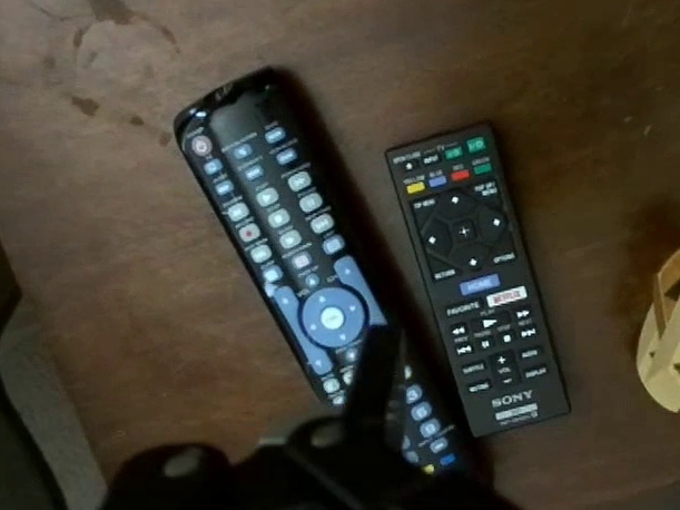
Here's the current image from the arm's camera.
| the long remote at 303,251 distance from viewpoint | 33 cm |
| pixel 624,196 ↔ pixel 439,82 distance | 9 cm |
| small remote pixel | 479,284 |
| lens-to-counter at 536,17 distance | 32 cm |
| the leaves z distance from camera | leaves not found |
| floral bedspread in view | 0 |
